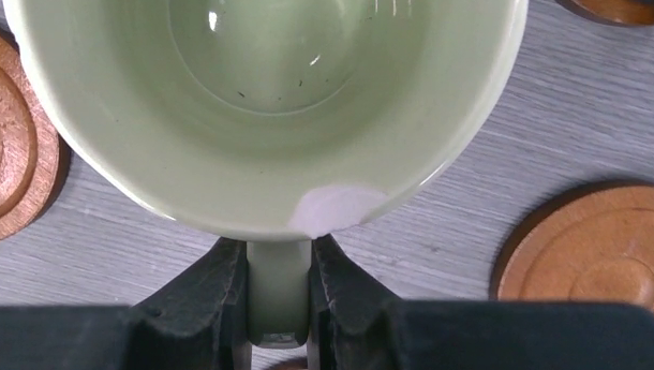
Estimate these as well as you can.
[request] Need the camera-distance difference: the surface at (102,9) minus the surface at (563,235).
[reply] -12.2 cm
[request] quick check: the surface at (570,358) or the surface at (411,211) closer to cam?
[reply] the surface at (570,358)
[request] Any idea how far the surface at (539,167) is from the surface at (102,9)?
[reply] 19.3 cm
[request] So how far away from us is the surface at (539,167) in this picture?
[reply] 22.0 cm
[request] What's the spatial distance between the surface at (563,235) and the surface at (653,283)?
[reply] 5.3 cm
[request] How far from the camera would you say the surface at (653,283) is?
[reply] 23.0 cm
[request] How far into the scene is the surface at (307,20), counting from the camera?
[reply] 15.4 cm
